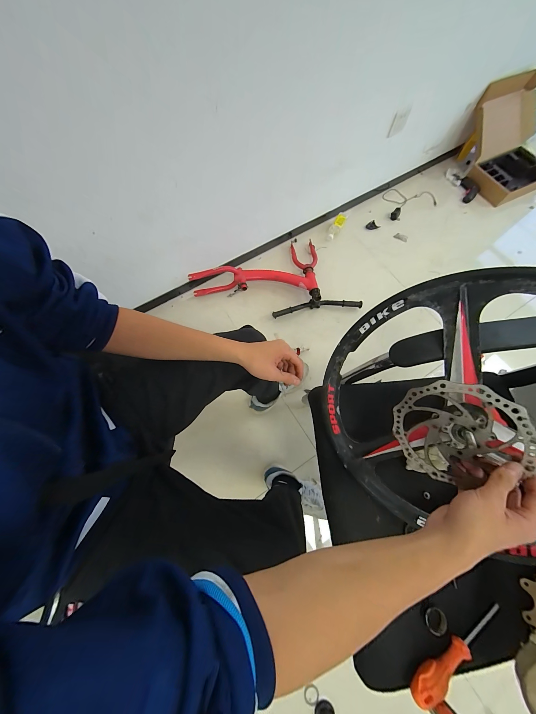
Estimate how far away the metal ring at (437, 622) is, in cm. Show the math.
Edges: (430, 606), (442, 636)
Physical size ≈ 5.2 cm
Size in pixels = √((442 − 430)² + (636 − 606)²) = 32 px
Focal length ≈ 230 px
Depth = focal length × physical size ÷ size in pixels = 230 × 5.2 ÷ 32 = 37.4 cm
